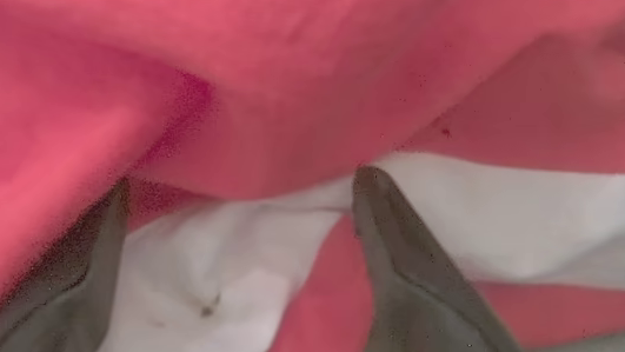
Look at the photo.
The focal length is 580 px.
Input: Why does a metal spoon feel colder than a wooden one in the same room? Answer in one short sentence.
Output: Metal conducts heat away from your hand faster than wood does.
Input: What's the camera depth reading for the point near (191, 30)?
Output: Its depth is about 0.075 m.
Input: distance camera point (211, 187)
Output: Looks like 0.096 m.
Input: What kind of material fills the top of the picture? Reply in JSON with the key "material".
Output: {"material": "fabric"}
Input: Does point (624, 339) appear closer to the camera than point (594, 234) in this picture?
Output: no
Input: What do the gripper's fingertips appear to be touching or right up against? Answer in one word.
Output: Cloth
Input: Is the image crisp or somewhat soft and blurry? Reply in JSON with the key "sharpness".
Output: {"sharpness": "somewhat soft and blurry"}
